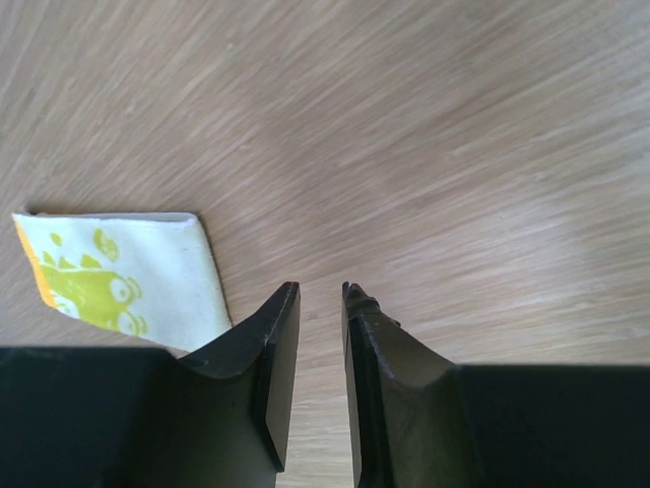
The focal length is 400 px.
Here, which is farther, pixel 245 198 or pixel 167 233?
pixel 167 233

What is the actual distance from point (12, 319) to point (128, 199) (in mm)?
400

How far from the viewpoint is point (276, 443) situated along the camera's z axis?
0.293 ft

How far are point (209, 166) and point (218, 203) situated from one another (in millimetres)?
27

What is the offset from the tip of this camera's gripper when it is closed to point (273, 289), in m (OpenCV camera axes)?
(-0.036, 0.016, 0.146)

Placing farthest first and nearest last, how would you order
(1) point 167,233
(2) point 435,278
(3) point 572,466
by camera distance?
(1) point 167,233, (2) point 435,278, (3) point 572,466

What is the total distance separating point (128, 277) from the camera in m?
0.353

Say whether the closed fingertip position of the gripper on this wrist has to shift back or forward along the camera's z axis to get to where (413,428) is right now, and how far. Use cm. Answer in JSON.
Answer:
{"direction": "back", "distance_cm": 10.1}

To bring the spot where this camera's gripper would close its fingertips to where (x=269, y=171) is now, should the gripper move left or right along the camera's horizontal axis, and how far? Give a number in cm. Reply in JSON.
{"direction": "left", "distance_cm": 3.3}

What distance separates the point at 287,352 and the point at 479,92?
145 millimetres

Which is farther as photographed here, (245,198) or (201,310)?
(201,310)

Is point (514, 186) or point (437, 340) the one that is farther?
point (437, 340)

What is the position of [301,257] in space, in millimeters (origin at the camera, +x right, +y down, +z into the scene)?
(-17, 9, 270)

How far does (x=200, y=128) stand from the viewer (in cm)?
26.1

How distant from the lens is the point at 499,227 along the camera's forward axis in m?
0.201

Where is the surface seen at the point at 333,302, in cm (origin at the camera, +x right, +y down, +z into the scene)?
(0.5, 4.0, 27.4)

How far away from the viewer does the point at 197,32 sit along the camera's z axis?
231 mm

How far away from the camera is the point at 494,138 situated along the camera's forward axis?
0.185m

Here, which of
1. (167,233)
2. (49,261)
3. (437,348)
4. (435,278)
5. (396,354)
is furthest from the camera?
(49,261)

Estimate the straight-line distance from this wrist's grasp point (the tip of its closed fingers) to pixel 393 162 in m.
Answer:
0.096

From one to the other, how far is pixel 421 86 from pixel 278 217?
12.1cm

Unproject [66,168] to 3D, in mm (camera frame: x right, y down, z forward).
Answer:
(-230, -67, 348)

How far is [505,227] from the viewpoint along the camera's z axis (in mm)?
200

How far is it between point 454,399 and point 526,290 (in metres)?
0.200

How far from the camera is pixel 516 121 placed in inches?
7.00

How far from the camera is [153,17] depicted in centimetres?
24.0

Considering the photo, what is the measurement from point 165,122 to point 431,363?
0.259m
